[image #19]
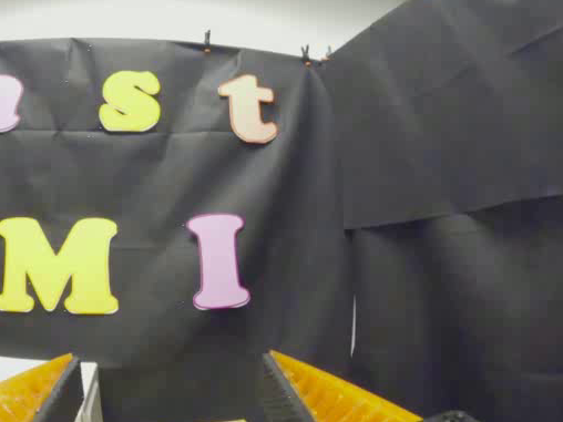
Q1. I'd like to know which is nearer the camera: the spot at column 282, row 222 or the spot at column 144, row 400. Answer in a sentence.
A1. The spot at column 144, row 400 is nearer.

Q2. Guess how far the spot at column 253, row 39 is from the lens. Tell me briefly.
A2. Maybe 124.6 cm.

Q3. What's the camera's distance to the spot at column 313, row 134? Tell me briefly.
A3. Somewhere near 117.4 cm.

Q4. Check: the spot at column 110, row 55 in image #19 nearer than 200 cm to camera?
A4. yes

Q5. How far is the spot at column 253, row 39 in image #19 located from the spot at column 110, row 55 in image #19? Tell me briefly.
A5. Close to 56.0 cm.

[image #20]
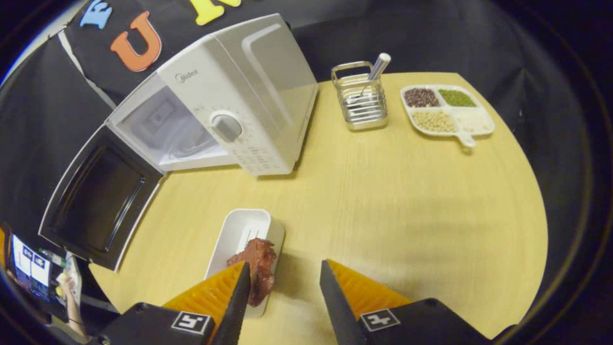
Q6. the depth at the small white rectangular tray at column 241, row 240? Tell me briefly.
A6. About 24.4 cm.

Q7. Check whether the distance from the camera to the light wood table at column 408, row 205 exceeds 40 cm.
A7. no

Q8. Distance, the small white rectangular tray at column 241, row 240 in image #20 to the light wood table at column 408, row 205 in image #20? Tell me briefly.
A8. About 21.7 cm.

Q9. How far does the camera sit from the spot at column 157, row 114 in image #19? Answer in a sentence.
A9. That's 100.4 cm.

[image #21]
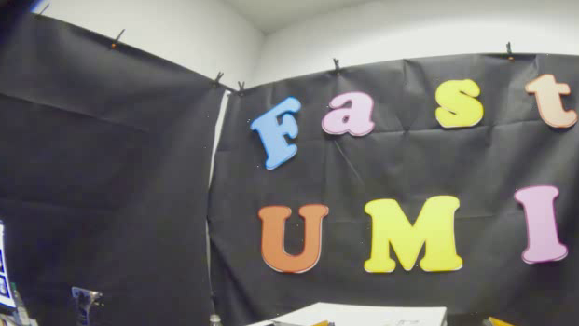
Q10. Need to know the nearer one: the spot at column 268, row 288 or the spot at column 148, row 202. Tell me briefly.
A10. The spot at column 268, row 288, it seems.

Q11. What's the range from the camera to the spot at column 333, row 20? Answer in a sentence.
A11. That's 206.0 cm.

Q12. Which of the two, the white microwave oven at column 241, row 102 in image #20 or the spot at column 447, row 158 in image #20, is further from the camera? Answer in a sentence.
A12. The farther one is the spot at column 447, row 158 in image #20.

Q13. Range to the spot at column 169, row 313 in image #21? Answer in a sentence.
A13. I'd estimate 107.2 cm.

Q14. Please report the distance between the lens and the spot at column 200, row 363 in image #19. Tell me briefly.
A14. Depth: 89.5 cm.

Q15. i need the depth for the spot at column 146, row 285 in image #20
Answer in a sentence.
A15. It's roughly 24.4 cm from the lens.

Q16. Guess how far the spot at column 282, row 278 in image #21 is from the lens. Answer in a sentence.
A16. Its depth is about 108.2 cm.

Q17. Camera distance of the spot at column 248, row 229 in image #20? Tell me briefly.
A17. Somewhere near 25.2 cm.

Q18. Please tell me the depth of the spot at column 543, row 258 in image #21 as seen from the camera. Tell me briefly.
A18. Around 63.6 cm.

